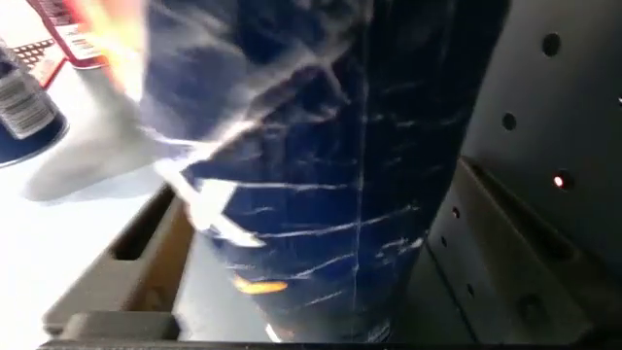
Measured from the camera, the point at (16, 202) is 9.4 inches away.
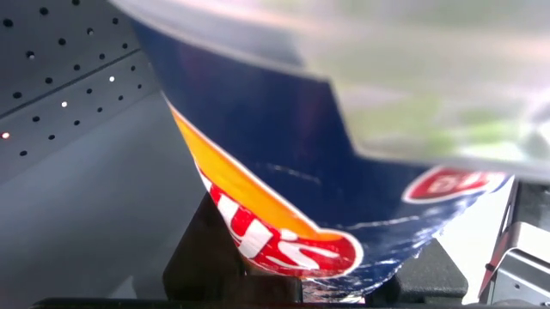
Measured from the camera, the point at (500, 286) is 15.1 inches away.
